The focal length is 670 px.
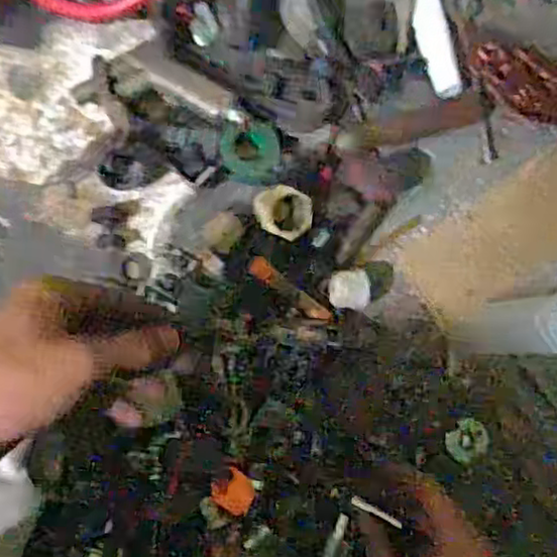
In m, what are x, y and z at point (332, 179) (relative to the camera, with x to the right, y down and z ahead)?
(0.041, -0.072, 0.517)

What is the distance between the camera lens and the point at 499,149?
0.546 meters

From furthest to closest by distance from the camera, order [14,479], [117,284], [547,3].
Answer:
[547,3]
[117,284]
[14,479]

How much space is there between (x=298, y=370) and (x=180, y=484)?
0.399 feet

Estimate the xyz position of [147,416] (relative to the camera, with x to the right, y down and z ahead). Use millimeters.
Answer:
(-95, 101, 476)

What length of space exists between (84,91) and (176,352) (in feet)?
0.647

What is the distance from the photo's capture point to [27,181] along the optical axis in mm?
507

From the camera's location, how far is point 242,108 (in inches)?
19.80

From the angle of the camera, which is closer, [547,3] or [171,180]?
[171,180]

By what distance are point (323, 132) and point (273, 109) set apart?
0.132 feet

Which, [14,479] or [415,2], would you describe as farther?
[415,2]

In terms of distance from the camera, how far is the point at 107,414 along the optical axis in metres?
0.470

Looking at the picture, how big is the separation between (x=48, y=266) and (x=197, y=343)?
0.126m

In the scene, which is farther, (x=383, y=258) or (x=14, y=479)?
(x=383, y=258)

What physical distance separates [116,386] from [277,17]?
0.298 metres

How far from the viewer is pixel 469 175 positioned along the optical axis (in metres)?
0.545

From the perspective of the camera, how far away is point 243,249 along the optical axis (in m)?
0.494

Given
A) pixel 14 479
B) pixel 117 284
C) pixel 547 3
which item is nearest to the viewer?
pixel 14 479

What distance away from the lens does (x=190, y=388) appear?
48.0cm

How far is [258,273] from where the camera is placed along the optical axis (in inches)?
19.18

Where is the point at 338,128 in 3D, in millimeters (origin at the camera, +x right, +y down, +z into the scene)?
(45, -109, 521)

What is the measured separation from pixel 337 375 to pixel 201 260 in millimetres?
134

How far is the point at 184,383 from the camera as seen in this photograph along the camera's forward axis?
48.0 centimetres
